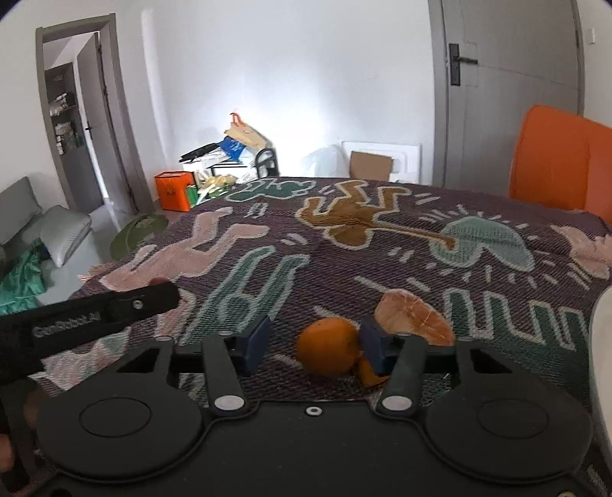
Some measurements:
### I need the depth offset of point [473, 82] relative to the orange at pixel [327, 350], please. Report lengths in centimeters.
about 94.6 cm

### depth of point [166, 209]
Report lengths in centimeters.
about 238.4 cm

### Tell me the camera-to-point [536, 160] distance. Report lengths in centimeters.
about 44.1 cm

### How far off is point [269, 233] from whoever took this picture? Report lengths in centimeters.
about 32.2 cm

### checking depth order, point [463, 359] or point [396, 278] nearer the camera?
point [463, 359]

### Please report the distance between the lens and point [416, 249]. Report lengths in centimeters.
about 26.7 cm

